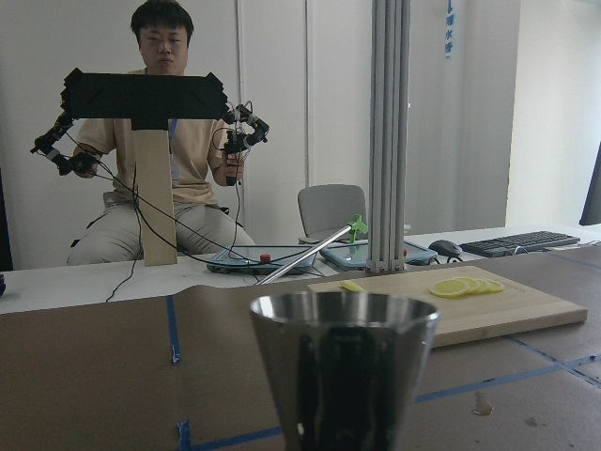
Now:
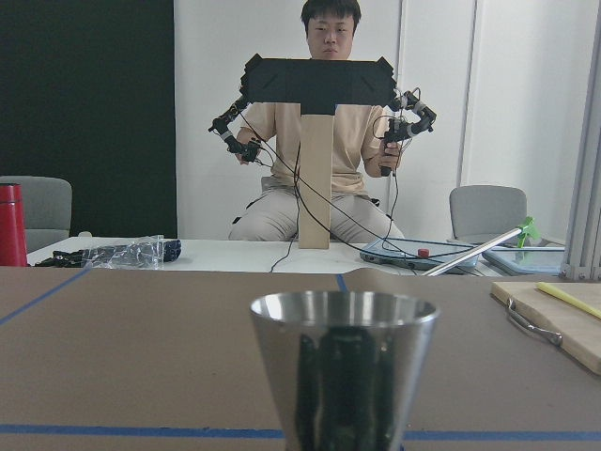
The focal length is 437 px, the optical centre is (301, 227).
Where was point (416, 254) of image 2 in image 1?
[259, 260]
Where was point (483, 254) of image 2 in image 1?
[320, 252]
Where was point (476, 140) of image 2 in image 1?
[318, 142]
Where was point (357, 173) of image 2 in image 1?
[205, 183]
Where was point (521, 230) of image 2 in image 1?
[351, 227]
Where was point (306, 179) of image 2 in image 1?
[145, 197]
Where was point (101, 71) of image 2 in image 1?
out of view
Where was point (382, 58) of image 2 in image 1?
[211, 74]
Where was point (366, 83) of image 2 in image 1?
[197, 97]
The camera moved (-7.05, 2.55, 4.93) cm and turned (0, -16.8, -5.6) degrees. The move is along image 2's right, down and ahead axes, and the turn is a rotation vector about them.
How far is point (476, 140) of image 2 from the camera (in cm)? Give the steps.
Match in image 1: (318, 142)
Lens distortion: small
Corrected for the turn = (318, 142) rotated by (0, 16.8, 5.6) degrees = (461, 146)
Shift in x = 461 - 476 = -15 px
Pixels from centre = 461 - 301 = 160 px
Depth = (focal length × move right - pixels from centre × move ahead) / shift = (437 × (-7.05) - 160 × 4.93) / (-15) = (-3080.85 - 788.8) / (-15) = -3869.65 / (-15) = 258.0 cm
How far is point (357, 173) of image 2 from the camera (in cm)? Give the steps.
Match in image 1: (205, 183)
Lens distortion: small
Corrected for the turn = (205, 183) rotated by (0, 16.8, 5.6) degrees = (339, 181)
Shift in x = 339 - 357 = -18 px
Pixels from centre = 339 - 301 = 38 px
Depth = (focal length × move right - pixels from centre × move ahead) / shift = (437 × (-7.05) - 38 × 4.93) / (-18) = (-3080.85 - 187.34) / (-18) = -3268.19 / (-18) = 181.6 cm
